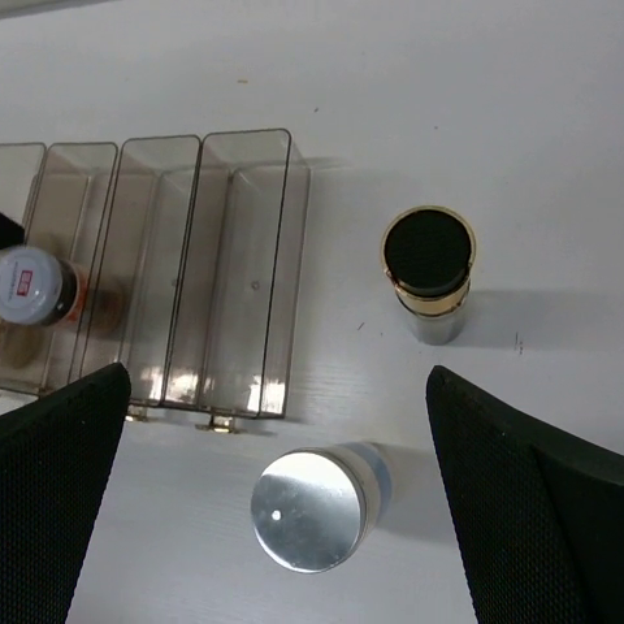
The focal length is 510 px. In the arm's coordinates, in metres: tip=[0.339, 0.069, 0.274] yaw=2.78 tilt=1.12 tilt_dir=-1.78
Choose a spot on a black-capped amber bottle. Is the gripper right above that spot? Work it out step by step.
Black-capped amber bottle: at (427, 260)
Where the gripper would land: (392, 408)
Gap right in the image ≈ 0.040 m
Gap up in the image ≈ 0.060 m
Image right, in the arm's axes = (cos(yaw), sin(yaw)) = (cos(2.78), sin(2.78)) = (-0.935, 0.354)
Image up, in the arm's axes = (-sin(yaw), cos(yaw)) = (-0.354, -0.935)
Move = gap right · image right + gap up · image up = 0.040 · (-0.935, 0.354) + 0.060 · (-0.354, -0.935) = (-0.059, -0.042) m
New position = tip + move = (0.339, 0.069) + (-0.059, -0.042) = (0.280, 0.027) m
Length of the move = √((-0.059)² + (-0.042)²) = 0.072 m
Lined up (within 0.02 m)? 0.072 ≥ 0.02, so no
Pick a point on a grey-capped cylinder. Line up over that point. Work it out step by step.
Grey-capped cylinder: at (310, 507)
Where the gripper would land: (392, 408)
Gap right in the image ≈ -0.023 m
Gap up in the image ≈ -0.053 m
Image right, in the arm's axes = (cos(yaw), sin(yaw)) = (cos(2.78), sin(2.78)) = (-0.935, 0.354)
Image up, in the arm's axes = (-sin(yaw), cos(yaw)) = (-0.354, -0.935)
Move = gap right · image right + gap up · image up = -0.023 · (-0.935, 0.354) + (-0.053) · (-0.354, -0.935) = (0.040, 0.041) m
New position = tip + move = (0.339, 0.069) + (0.040, 0.041) = (0.379, 0.110) m
Length of the move = √(0.040² + 0.041²) = 0.057 m
Lined up to begin with (within 0.02 m)? 0.057 ≥ 0.02, so no
